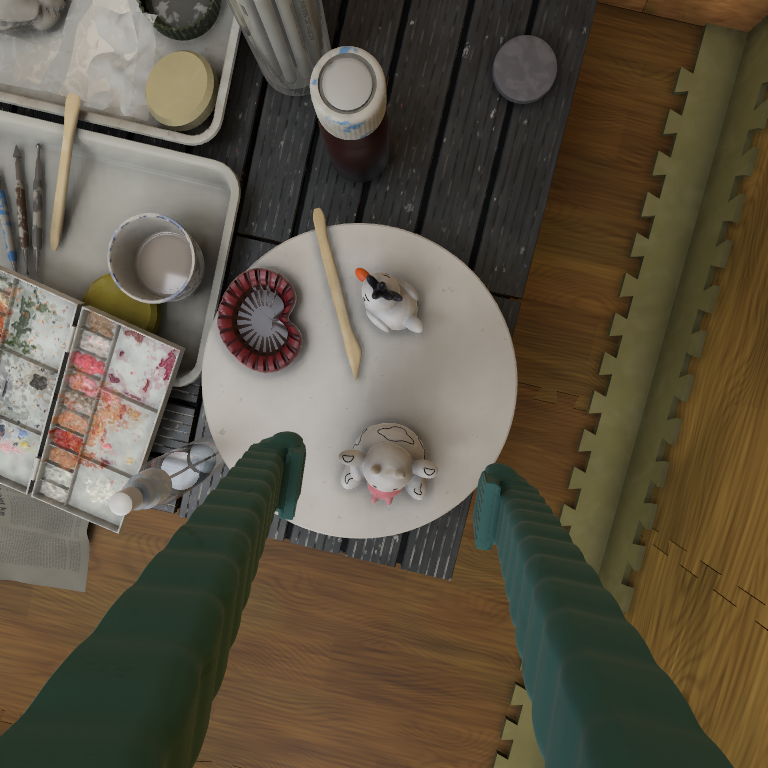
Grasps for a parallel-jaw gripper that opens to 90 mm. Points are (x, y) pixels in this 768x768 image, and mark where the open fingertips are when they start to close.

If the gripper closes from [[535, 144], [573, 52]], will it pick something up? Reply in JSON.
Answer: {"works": false, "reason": "slips"}

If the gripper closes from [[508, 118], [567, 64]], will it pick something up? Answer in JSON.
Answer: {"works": false, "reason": "slips"}

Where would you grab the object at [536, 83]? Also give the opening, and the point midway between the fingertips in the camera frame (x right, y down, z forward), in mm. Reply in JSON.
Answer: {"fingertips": [[483, 53], [562, 90]], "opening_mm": 80, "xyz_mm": [127, -286, 432]}

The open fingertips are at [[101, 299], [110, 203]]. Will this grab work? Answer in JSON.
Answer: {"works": false, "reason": "misses"}

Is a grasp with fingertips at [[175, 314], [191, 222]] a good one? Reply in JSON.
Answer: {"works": true}

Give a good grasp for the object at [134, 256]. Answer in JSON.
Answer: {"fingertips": [[161, 312], [191, 222]]}

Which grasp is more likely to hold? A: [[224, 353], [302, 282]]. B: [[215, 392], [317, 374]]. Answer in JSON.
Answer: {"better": "A", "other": "slips"}

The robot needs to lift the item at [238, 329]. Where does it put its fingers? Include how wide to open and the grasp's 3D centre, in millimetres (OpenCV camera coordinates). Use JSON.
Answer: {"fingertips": [[209, 329], [311, 314]], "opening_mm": 86, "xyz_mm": [-103, -52, 393]}

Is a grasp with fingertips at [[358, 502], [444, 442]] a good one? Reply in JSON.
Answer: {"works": true}

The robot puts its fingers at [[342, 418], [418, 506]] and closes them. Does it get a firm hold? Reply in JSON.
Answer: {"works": true}

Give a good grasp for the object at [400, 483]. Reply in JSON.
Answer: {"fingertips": [[329, 455], [448, 462]]}

